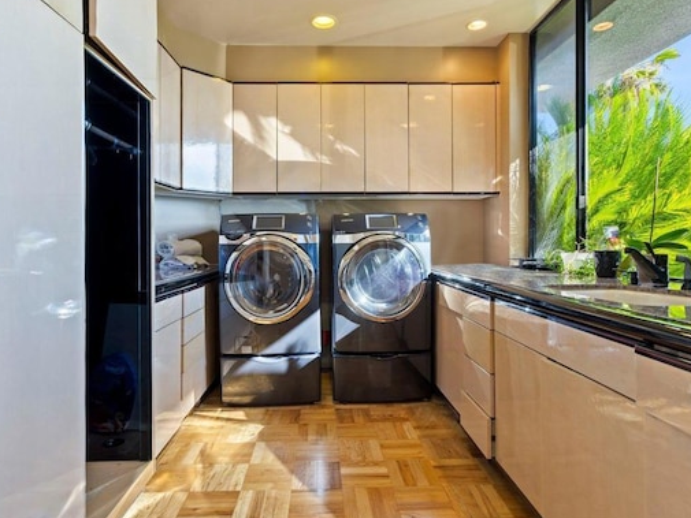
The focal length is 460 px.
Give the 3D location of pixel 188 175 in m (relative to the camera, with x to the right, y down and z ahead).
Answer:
(-0.98, -0.52, 2.83)

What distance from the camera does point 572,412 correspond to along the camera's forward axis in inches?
53.2

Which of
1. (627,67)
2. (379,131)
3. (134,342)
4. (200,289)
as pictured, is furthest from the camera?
(379,131)

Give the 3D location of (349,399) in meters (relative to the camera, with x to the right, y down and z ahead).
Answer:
(0.02, 0.89, 2.91)

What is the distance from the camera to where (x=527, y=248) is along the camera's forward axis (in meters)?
3.14

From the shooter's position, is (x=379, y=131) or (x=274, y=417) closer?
(x=274, y=417)

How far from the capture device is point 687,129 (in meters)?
1.81

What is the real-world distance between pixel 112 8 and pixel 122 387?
4.69 feet

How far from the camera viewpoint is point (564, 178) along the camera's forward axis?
2733mm

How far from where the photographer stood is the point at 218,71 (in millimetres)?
3161

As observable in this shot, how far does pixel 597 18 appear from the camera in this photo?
2.44 m

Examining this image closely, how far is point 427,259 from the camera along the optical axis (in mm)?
2923

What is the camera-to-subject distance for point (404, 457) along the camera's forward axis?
2.22 m

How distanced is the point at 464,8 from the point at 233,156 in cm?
174

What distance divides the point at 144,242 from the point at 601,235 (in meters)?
2.20

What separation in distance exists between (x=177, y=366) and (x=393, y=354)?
1.30 meters

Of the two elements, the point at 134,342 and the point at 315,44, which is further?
the point at 315,44

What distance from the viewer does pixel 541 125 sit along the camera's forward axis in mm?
3027

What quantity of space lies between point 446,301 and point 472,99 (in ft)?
5.05

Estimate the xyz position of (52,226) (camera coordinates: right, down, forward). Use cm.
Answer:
(-72, -8, 111)

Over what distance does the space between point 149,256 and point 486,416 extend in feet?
5.23

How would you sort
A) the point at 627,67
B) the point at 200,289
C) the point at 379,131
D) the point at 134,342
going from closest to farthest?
the point at 134,342, the point at 627,67, the point at 200,289, the point at 379,131

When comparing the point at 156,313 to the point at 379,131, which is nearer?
the point at 156,313
